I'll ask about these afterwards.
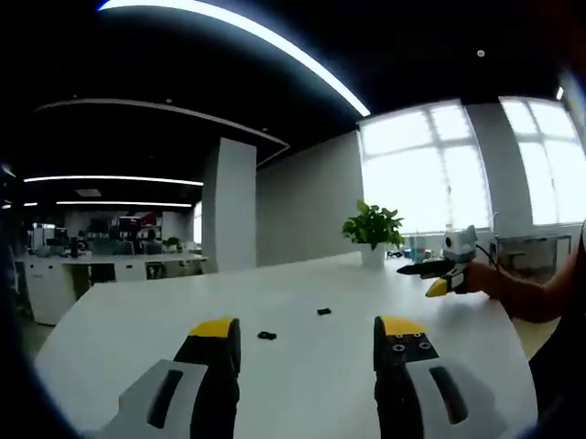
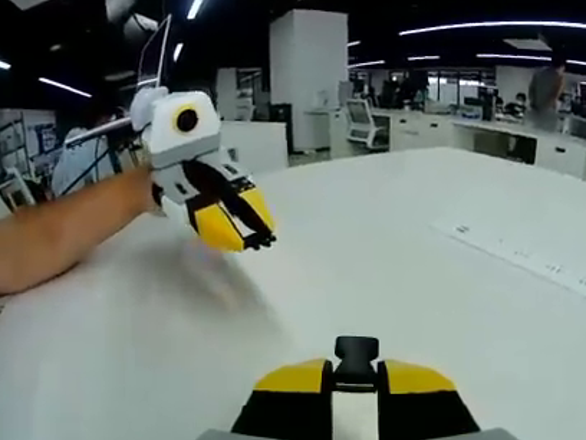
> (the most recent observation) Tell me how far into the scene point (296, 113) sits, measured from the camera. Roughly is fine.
The depth is 4.5 meters.
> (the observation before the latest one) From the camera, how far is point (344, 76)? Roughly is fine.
1.7 meters or so.
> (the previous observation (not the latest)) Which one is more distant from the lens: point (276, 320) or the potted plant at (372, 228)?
The potted plant at (372, 228) is more distant.
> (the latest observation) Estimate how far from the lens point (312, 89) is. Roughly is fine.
Estimated at 4.5 meters.
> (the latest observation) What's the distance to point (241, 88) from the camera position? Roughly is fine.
Estimated at 5.6 meters.
